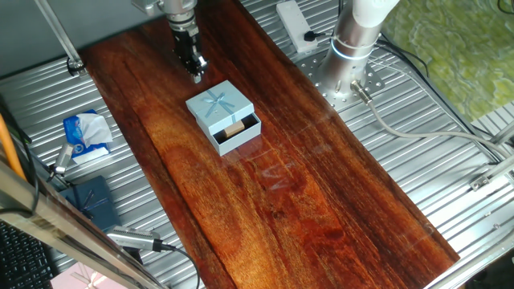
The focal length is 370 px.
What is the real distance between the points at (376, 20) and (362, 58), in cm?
14.8
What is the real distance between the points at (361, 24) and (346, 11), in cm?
5.3
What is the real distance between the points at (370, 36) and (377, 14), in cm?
8.4
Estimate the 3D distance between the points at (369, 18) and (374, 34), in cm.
7.6
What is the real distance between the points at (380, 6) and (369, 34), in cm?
9.7
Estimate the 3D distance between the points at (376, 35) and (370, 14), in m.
0.105
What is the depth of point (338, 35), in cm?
104.1
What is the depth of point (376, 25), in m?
0.965
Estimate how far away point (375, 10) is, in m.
0.912
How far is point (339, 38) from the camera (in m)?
1.044
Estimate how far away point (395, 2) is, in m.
0.898
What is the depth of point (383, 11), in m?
0.918
